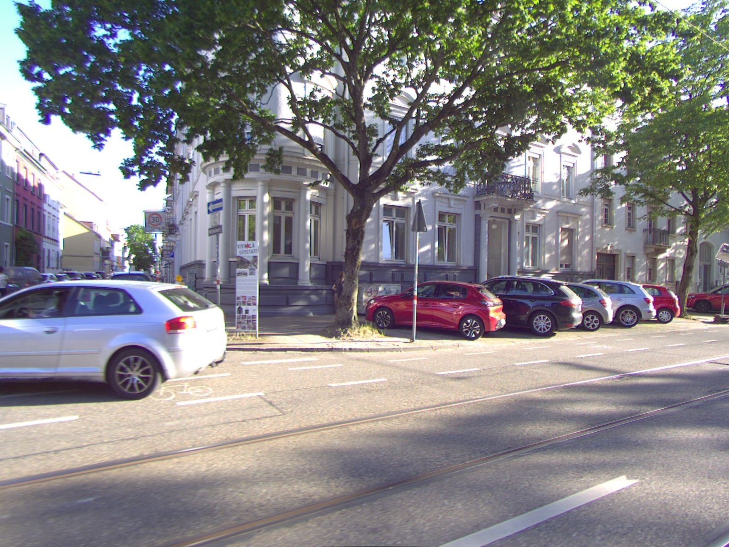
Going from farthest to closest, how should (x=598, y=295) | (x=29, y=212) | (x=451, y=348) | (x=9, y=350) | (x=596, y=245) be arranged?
1. (x=29, y=212)
2. (x=596, y=245)
3. (x=598, y=295)
4. (x=451, y=348)
5. (x=9, y=350)

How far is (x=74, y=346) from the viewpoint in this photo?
18.1 ft

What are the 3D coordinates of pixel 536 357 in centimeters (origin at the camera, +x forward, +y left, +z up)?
(863, -336, -157)

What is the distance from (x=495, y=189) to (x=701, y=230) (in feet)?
71.2

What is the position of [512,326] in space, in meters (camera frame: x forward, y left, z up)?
(13.78, -4.61, -1.58)

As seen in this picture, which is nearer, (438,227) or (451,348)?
(451,348)

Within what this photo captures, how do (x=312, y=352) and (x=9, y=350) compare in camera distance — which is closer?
(x=9, y=350)

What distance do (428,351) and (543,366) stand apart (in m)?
2.44

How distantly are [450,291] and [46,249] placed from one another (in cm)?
5135

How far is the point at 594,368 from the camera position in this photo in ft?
24.3

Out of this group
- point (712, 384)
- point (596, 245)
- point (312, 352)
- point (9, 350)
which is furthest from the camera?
point (596, 245)

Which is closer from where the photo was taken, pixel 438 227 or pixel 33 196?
pixel 438 227

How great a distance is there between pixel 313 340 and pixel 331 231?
26.5 ft

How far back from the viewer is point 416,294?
1240cm

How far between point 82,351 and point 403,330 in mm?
7611

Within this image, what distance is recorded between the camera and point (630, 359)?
8.45m

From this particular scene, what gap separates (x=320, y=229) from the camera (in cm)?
1724

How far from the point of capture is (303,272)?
52.5ft

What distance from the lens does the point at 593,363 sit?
8044mm

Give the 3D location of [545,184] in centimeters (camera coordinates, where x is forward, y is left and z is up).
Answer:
(2301, -937, 441)

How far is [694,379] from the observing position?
6.78m

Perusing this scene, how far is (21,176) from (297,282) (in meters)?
37.4

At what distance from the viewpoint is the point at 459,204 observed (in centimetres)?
1981
